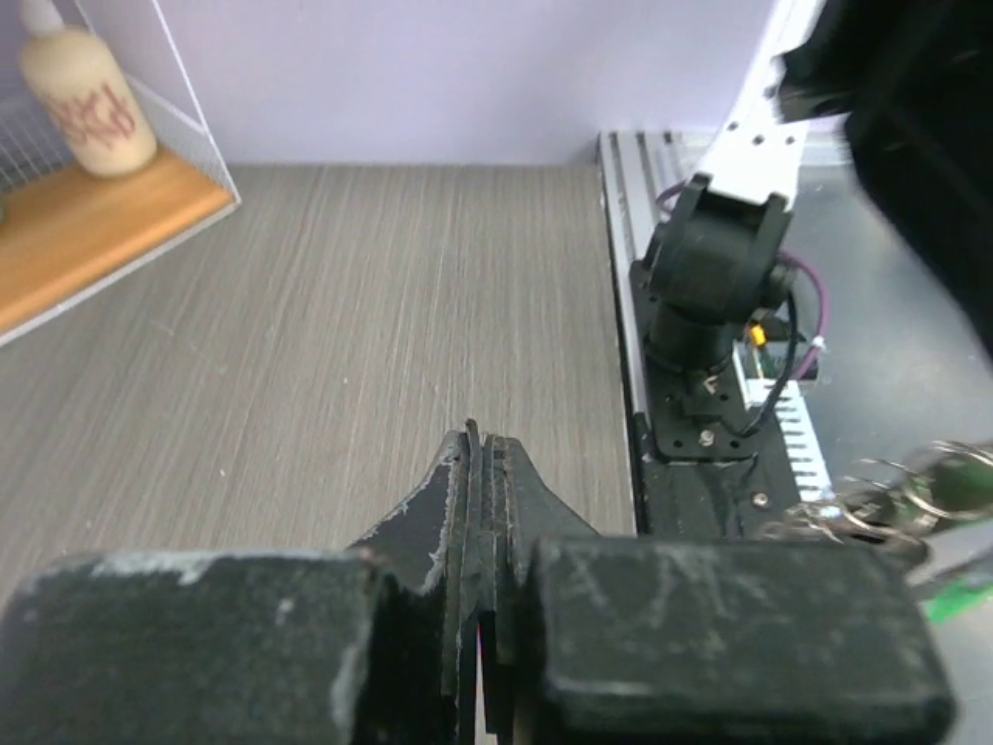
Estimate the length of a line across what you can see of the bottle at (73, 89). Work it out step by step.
True size ≈ 7.8 cm
Opposite edges: (45, 107), (117, 62)
Size in pixels = sqrt((117 - 45)^2 + (107 - 62)^2) = 85 px
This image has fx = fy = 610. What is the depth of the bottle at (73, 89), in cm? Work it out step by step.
Depth = focal length * true size / size in pixels = 610 * 7.8 / 85 = 56.0 cm
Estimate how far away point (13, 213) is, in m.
0.592
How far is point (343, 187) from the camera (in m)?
0.629
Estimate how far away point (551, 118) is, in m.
0.652
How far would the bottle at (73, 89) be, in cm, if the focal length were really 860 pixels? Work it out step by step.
Depth = focal length * true size / size in pixels = 860 * 7.8 / 85 = 78.9 cm
